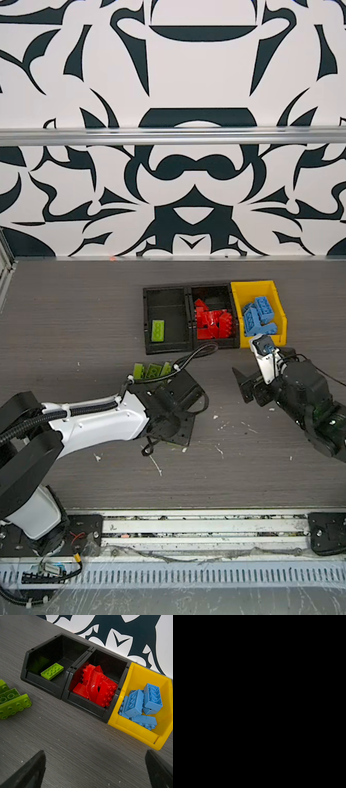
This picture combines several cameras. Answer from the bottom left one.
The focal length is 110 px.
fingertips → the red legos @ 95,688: 17 cm.
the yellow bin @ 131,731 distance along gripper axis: 10 cm.
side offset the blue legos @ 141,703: 9 cm to the right.
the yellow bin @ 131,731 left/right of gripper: Right.
